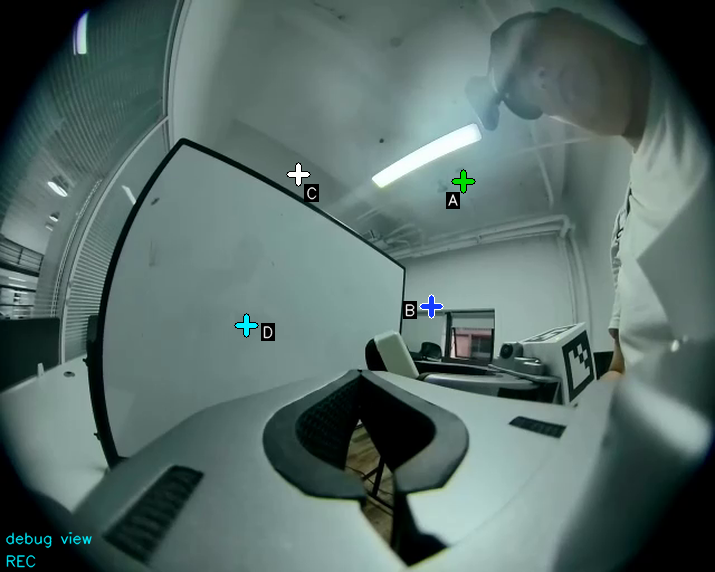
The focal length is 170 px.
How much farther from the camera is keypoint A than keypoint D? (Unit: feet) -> 5.5
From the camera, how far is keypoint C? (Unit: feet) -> 7.5
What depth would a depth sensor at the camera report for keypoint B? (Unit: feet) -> 9.2
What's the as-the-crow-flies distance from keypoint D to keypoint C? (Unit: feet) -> 8.9
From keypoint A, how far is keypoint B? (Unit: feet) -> 6.9
